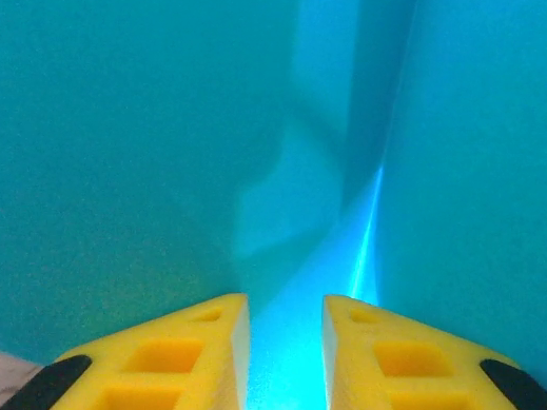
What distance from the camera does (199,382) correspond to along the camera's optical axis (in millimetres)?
59

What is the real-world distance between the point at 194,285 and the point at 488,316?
0.052 metres

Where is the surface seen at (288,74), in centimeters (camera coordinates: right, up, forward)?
(0.3, 2.5, 7.8)

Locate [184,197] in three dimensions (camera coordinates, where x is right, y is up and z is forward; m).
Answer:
(-0.015, 0.001, 0.071)

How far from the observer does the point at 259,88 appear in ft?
0.244

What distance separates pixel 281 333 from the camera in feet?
0.335

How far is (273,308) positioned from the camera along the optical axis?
0.318 ft

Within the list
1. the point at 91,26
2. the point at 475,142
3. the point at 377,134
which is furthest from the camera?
the point at 377,134

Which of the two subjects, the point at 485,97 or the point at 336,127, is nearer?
the point at 485,97

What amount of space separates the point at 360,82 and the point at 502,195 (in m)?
0.041

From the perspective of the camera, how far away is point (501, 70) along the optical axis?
6.8cm

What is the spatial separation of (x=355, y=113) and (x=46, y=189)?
66mm

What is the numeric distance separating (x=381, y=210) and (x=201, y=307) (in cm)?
5.3

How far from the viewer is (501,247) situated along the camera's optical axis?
67 millimetres

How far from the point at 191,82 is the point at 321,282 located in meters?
0.063

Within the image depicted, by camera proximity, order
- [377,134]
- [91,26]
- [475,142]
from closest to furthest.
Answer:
[91,26] < [475,142] < [377,134]

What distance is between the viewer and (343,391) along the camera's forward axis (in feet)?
0.209

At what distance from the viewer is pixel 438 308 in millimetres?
83

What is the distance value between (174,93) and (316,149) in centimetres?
3.6

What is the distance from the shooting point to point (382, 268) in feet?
0.350

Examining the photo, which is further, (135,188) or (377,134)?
(377,134)

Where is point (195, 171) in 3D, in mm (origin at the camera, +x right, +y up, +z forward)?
(-13, 6, 71)
